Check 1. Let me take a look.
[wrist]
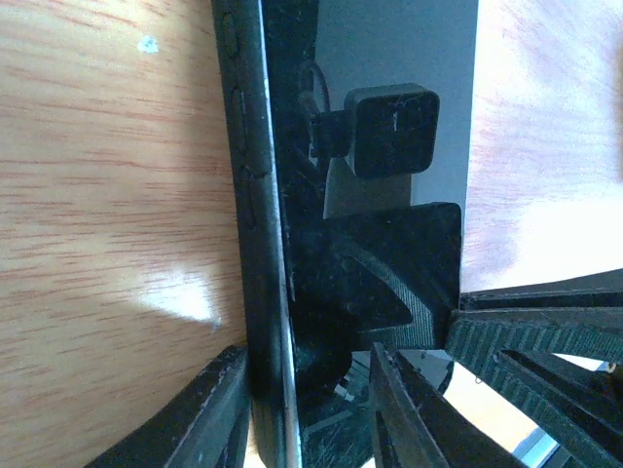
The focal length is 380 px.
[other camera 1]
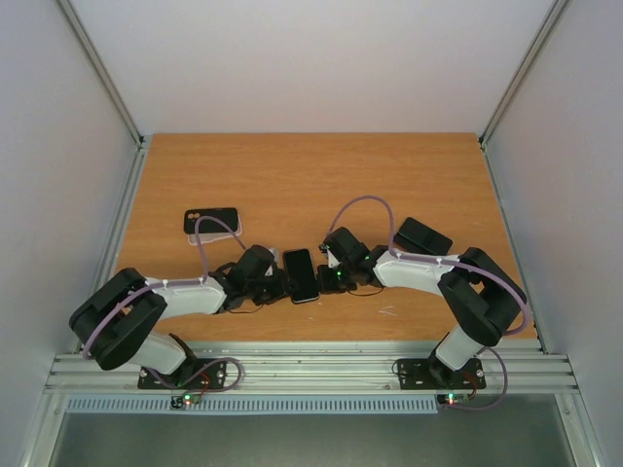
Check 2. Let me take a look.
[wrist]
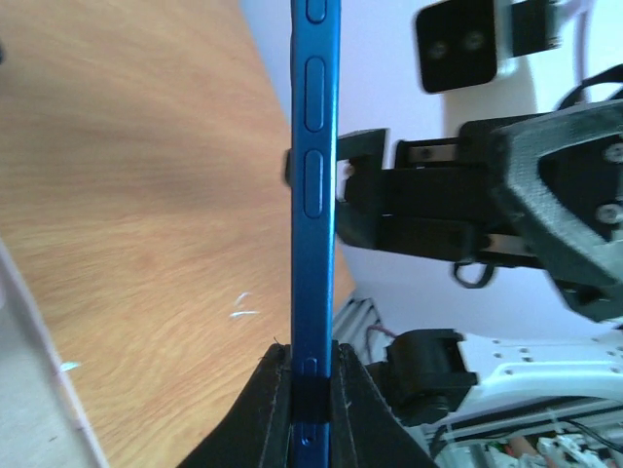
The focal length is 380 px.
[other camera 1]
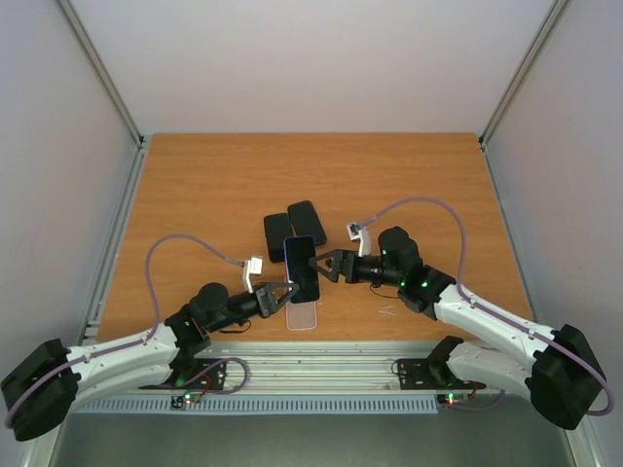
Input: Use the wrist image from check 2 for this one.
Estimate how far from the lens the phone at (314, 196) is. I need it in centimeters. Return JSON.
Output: {"value_cm": 6.8}
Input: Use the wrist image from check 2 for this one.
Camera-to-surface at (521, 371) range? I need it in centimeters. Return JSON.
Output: {"value_cm": 38.0}
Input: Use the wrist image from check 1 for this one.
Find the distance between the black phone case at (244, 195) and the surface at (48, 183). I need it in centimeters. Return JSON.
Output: {"value_cm": 3.6}
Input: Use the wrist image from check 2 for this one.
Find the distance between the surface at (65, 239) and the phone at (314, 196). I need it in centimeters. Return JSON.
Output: {"value_cm": 21.4}
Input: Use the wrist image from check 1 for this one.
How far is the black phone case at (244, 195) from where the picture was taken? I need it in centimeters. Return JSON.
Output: {"value_cm": 8.3}
